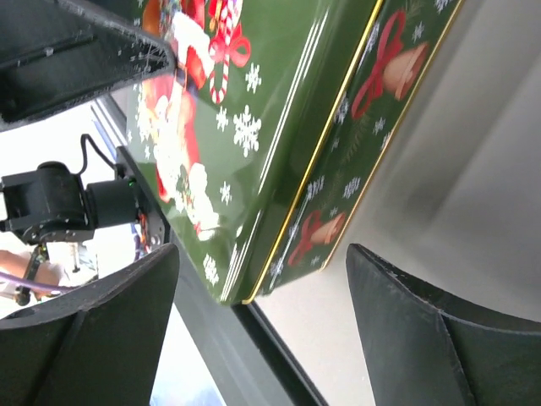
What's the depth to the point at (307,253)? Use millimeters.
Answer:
174
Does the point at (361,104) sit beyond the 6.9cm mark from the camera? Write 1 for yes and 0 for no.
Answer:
1
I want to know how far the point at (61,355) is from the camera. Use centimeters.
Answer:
6.3
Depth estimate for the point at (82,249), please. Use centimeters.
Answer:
132.9
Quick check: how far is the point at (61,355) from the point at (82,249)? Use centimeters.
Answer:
146.4
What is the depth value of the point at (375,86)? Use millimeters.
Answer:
120
